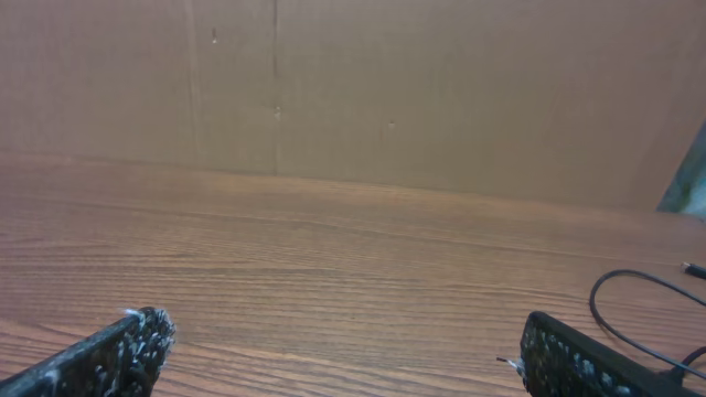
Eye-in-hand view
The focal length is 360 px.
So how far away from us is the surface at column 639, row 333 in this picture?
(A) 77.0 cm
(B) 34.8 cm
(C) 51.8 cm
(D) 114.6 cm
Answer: B
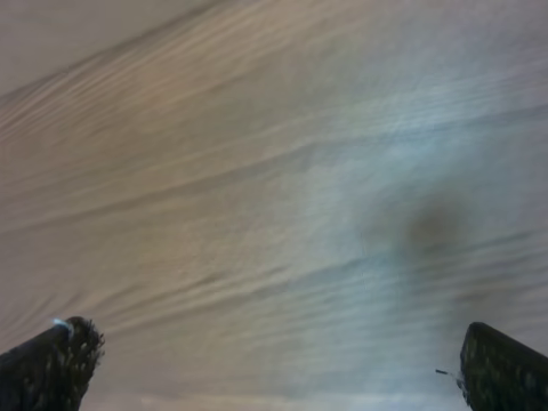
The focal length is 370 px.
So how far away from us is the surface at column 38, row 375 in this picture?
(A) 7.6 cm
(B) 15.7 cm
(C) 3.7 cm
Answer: A
